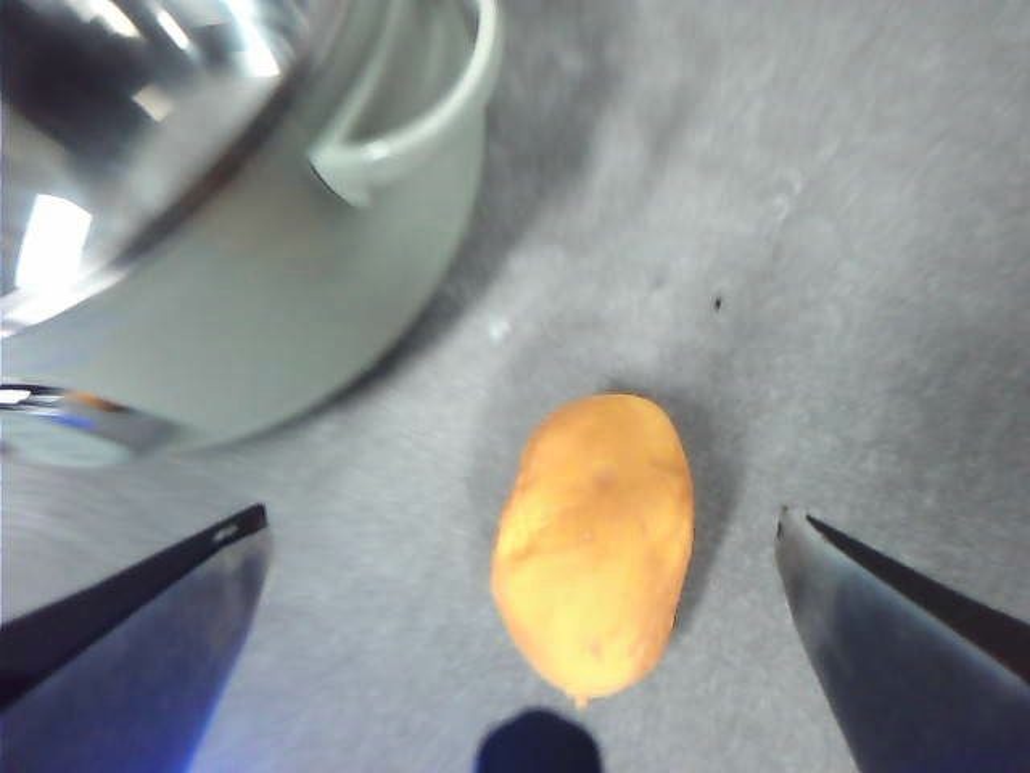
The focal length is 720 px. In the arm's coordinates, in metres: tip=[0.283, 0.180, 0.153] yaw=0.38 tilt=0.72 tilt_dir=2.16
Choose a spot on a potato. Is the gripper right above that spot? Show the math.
Potato: at (596, 543)
Spot straight below the gripper: (571, 562)
Offset right in the picture ≈ 0.006 m
Offset up in the picture ≈ 0.005 m
Picture right, in the arm's axes = (cos(yaw), sin(yaw)) = (cos(0.38), sin(0.38)) = (0.929, 0.371)
Picture up, in the arm's axes = (-sin(yaw), cos(yaw)) = (-0.371, 0.929)
Move = offset right × picture right + offset up × picture up = 0.006 × (0.929, 0.371) + 0.005 × (-0.371, 0.929) = (0.004, 0.007) m
New position = tip + move = (0.283, 0.180) + (0.004, 0.007) = (0.287, 0.187) m
Distance to move = √(0.004² + 0.007²) = 0.008 m
Lined up (within 0.02 m)? 0.008 < 0.02, so yes
